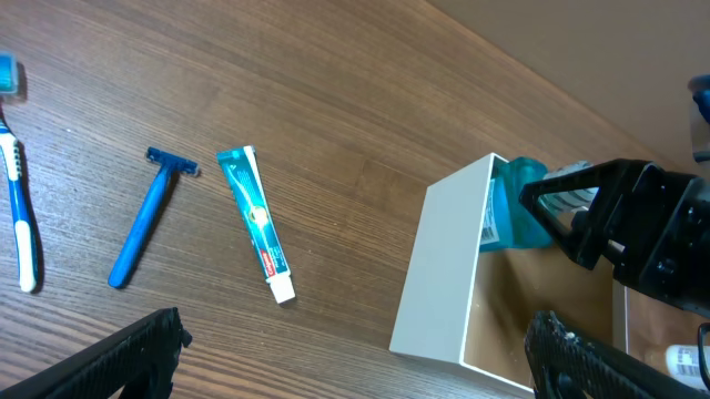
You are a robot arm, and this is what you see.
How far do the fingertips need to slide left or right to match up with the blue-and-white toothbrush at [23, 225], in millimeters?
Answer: left 229
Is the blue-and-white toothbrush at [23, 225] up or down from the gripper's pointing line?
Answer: down
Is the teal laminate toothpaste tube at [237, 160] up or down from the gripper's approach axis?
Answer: down
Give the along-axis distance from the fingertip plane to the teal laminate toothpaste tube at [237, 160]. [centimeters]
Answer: 23.6
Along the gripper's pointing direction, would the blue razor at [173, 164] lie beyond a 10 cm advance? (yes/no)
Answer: Yes
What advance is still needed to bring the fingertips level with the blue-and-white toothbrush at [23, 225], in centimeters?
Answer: 14.2
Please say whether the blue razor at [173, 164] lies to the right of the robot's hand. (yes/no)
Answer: No
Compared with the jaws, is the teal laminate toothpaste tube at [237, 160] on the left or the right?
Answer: left
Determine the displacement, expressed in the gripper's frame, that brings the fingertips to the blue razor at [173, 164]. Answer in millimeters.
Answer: left 151; down 32; forward 210
